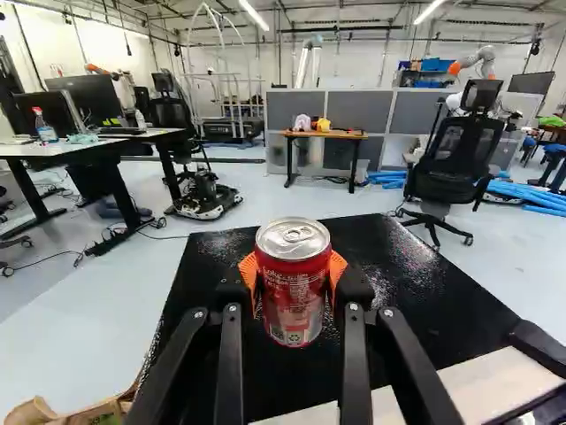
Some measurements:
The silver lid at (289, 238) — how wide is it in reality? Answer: about 0.06 m
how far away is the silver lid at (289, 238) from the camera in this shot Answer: about 0.17 m
